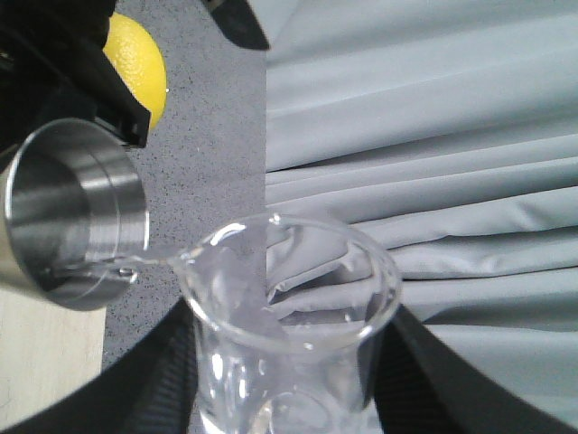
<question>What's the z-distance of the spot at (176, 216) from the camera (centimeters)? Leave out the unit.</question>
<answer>44.2</answer>
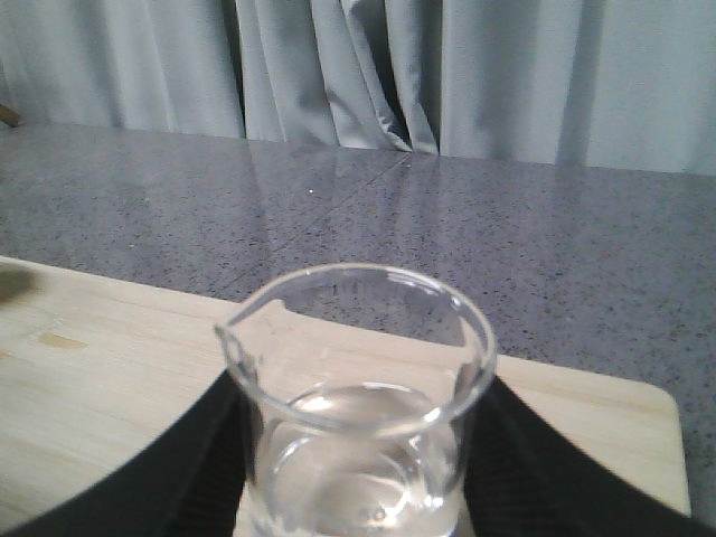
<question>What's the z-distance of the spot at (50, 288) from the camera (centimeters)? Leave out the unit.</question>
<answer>27.0</answer>
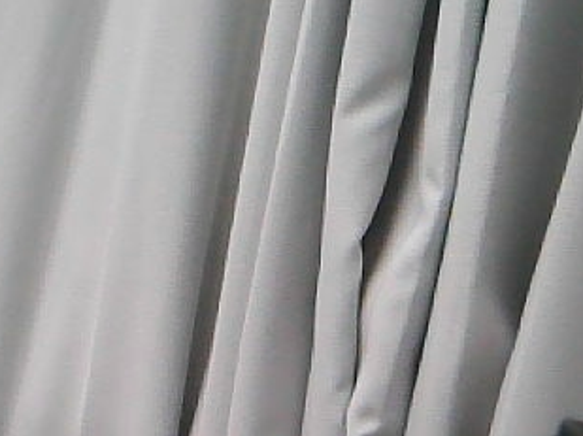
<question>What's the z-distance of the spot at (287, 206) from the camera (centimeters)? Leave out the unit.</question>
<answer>64.6</answer>
